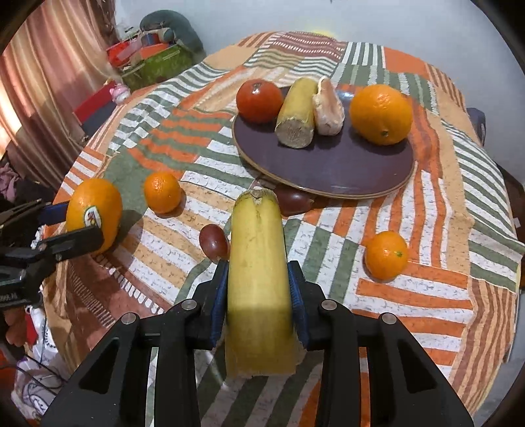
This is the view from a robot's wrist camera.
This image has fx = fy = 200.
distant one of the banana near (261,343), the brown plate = brown plate
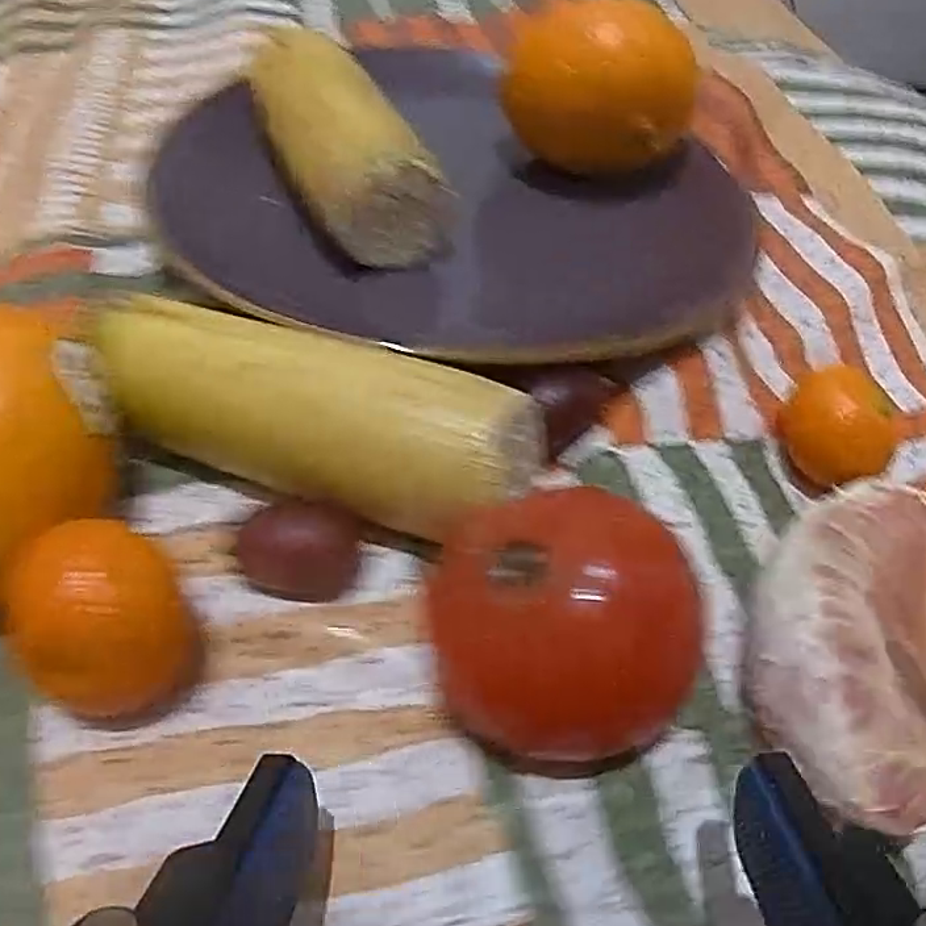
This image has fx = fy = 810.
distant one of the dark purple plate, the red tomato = dark purple plate
